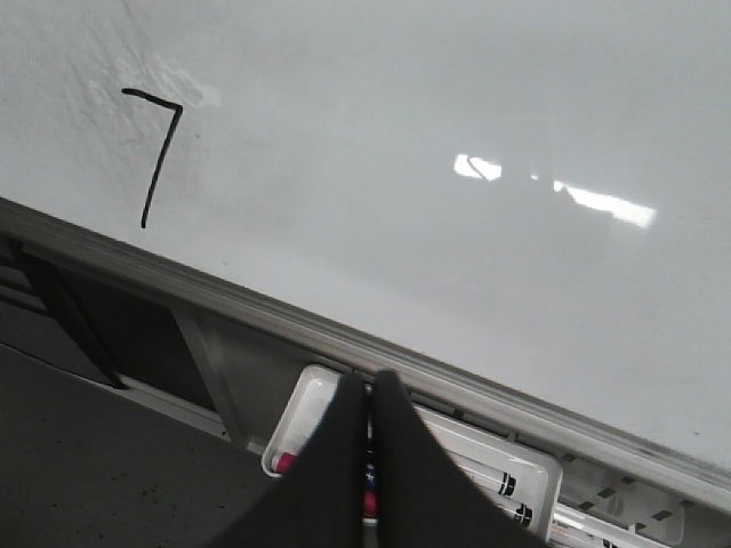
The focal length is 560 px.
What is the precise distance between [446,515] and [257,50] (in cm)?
24.5

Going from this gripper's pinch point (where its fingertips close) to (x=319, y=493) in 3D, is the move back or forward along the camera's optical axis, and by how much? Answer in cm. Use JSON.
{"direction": "back", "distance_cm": 4.6}

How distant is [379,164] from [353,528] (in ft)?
0.70

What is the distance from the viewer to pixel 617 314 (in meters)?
0.25

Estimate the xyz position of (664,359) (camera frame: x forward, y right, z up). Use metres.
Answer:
(0.250, 0.130, -0.043)

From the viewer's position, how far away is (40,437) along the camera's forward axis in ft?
3.52

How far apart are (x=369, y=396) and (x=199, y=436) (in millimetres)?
1084

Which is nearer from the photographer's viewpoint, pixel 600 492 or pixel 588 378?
pixel 588 378

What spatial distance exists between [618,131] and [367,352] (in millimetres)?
152

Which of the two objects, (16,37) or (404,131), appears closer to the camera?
(404,131)

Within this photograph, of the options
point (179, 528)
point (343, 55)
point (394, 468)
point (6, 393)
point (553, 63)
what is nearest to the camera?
point (394, 468)

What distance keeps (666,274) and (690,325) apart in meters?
0.03

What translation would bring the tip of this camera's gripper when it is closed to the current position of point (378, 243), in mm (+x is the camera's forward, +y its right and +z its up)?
(153, 4, 41)

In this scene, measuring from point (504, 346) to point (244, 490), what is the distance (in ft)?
2.95

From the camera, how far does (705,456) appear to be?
0.25m

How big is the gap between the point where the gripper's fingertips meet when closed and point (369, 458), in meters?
0.03

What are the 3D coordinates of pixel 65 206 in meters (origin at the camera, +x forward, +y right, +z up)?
(0.312, -0.168, 0.031)

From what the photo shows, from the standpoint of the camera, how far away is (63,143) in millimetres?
303

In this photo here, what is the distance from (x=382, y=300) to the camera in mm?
277

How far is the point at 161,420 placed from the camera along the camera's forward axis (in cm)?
109.9

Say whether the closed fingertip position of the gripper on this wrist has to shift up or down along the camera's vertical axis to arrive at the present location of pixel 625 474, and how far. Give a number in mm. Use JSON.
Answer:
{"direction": "down", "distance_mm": 66}

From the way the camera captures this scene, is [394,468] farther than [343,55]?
No

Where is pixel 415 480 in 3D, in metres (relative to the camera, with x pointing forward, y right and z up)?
(0.074, 0.006, -0.029)

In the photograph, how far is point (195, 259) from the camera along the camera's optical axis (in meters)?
0.30

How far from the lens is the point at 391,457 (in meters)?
0.08

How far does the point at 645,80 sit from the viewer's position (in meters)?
0.23

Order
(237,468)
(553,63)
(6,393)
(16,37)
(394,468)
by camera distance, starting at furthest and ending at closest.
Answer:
(6,393) → (237,468) → (16,37) → (553,63) → (394,468)
